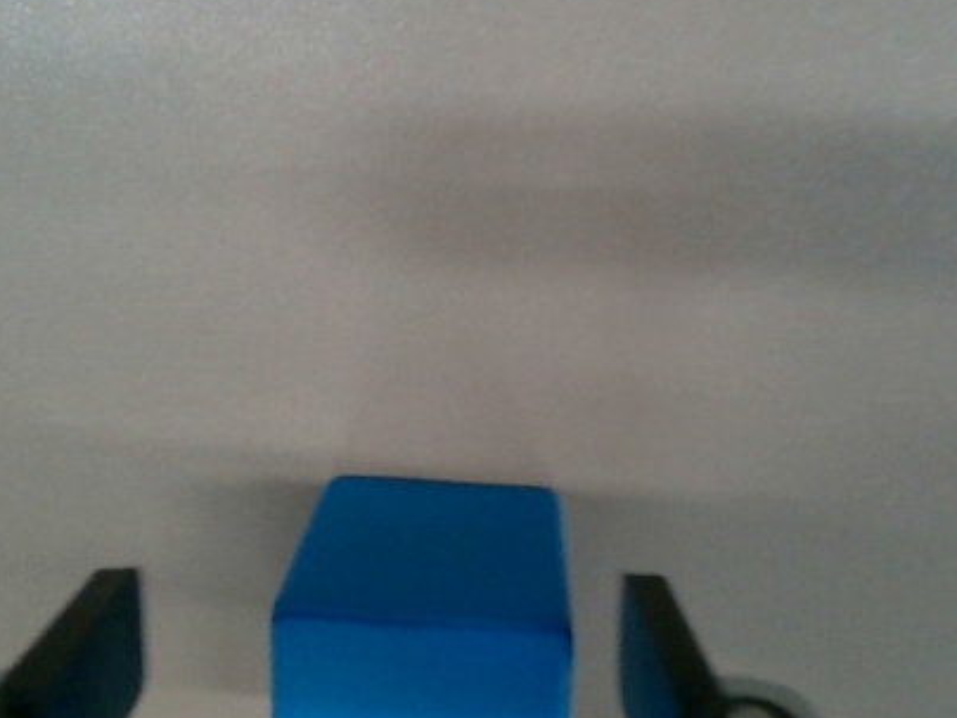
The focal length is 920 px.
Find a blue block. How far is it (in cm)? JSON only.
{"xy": [422, 624], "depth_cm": 14.9}
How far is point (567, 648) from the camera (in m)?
0.149
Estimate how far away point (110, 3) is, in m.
0.177
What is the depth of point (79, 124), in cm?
18.3
